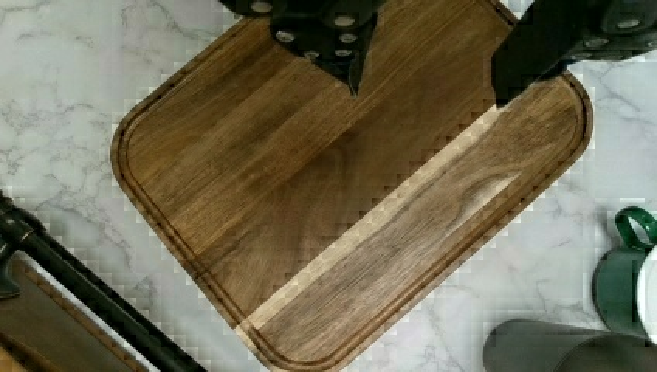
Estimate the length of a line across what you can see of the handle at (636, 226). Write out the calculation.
Real size ~ 3.7 cm
Endpoints: (636, 206), (636, 248)
Apparent size = 248 - 206 = 42 px
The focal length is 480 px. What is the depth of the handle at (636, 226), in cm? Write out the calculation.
Distance from the camera = focal length * real size / apparent size = 480 * 3.7 / 42 = 42.3 cm
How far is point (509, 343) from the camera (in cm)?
38.9
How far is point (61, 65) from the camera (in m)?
0.48
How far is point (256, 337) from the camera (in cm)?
42.9
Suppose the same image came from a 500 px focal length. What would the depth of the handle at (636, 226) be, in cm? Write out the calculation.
Distance from the camera = focal length * real size / apparent size = 500 * 3.7 / 42 = 44.0 cm
